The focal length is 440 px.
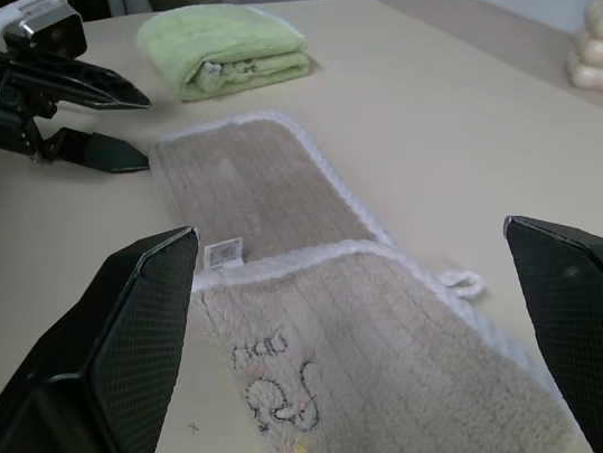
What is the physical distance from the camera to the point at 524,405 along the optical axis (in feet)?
0.662

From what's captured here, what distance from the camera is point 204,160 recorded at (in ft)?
1.147

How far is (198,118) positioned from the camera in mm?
406

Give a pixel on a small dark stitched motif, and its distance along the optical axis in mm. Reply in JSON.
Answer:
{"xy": [278, 397], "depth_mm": 208}

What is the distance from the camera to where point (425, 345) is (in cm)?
22.6

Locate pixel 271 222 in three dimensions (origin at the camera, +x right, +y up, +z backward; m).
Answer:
(-0.020, 0.003, -0.295)

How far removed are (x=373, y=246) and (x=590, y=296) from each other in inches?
8.22

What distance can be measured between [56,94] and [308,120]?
0.211 metres

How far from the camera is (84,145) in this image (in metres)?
0.329

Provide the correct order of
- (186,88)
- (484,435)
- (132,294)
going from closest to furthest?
(132,294) → (484,435) → (186,88)

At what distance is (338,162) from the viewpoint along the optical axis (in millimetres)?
356

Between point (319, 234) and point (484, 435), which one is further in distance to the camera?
point (319, 234)

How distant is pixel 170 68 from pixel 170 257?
1.202 feet

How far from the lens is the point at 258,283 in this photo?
0.256m

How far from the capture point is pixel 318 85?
0.476 meters

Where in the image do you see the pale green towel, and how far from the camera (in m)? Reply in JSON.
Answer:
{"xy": [229, 47], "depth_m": 0.424}

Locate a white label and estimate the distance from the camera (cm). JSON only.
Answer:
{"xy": [222, 254], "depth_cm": 27.4}

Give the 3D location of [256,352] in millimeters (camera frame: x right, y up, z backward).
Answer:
(-22, -64, -225)

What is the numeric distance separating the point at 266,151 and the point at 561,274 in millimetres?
301

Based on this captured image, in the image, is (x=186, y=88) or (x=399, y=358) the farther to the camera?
(x=186, y=88)
